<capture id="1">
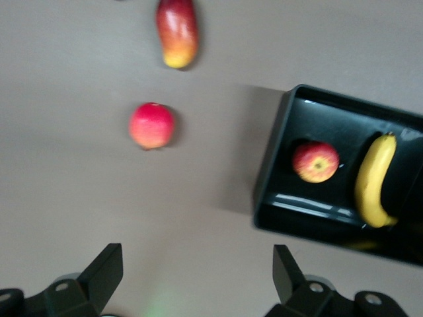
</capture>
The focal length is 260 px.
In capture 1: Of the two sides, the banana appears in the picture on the right.
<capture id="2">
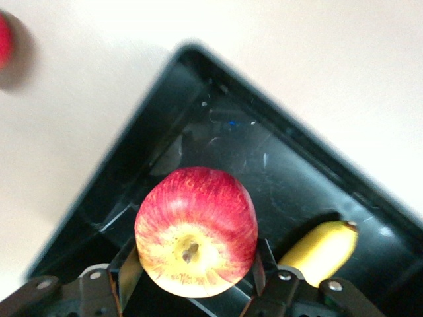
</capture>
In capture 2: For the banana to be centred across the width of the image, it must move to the left.
